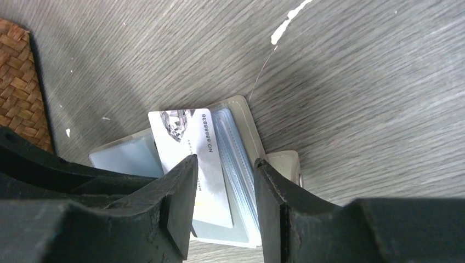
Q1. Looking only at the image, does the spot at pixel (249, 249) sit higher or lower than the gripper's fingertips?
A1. In the image, the spot at pixel (249, 249) appears lower than the gripper's fingertips.

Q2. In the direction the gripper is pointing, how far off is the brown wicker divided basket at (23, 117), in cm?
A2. About 7.0 cm, forward only.

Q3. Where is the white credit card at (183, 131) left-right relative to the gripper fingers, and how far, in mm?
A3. Close to 27 mm left.

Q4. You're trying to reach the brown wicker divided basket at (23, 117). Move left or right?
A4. Left!

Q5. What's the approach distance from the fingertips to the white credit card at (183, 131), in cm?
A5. 1.9 cm ahead.

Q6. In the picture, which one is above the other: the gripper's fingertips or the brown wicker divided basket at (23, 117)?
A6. The brown wicker divided basket at (23, 117) appears above the gripper's fingertips in the picture.

